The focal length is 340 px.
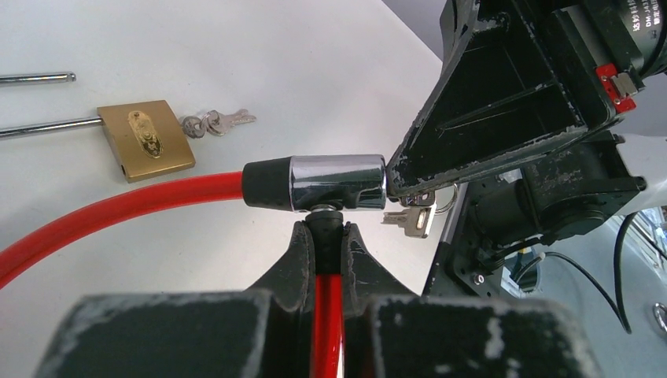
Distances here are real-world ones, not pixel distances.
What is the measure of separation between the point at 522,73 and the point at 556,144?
3.6cm

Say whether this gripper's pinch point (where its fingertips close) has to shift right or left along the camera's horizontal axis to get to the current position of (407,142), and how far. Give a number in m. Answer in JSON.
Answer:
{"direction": "right", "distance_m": 0.033}

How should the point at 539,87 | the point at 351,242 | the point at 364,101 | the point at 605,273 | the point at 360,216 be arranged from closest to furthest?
the point at 351,242, the point at 539,87, the point at 360,216, the point at 364,101, the point at 605,273

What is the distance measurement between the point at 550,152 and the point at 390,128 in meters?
0.263

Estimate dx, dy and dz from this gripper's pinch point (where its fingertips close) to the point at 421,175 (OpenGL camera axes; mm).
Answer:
(38, 24, 6)

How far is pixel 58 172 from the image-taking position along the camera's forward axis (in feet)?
0.683

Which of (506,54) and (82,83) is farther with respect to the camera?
(82,83)

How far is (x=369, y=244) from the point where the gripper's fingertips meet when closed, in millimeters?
170

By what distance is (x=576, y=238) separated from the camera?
0.535 meters

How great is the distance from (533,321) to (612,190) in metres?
0.324

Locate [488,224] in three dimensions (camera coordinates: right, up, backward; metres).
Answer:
(0.171, -0.037, -0.374)

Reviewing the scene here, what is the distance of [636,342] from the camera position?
492 millimetres

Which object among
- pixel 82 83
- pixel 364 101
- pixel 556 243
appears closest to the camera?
pixel 82 83

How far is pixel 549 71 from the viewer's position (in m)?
0.139

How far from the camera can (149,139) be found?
9.09 inches

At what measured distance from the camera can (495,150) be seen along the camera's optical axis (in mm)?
144

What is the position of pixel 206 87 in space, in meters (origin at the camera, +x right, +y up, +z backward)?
(-0.112, 0.089, -0.292)

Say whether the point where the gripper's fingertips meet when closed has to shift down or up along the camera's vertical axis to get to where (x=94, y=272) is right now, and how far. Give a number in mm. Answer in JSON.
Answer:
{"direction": "down", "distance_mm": 30}

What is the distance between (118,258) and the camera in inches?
8.09

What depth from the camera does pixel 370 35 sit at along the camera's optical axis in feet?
1.543

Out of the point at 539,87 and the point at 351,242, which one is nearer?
the point at 351,242

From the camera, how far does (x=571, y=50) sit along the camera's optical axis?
131 mm

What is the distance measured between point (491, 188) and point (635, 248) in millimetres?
454

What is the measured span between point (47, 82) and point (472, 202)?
40.9 cm

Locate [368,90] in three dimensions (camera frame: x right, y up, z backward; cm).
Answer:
(4.1, 12.3, -41.4)

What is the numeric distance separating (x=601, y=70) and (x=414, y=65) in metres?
0.395

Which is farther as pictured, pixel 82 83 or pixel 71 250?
pixel 82 83
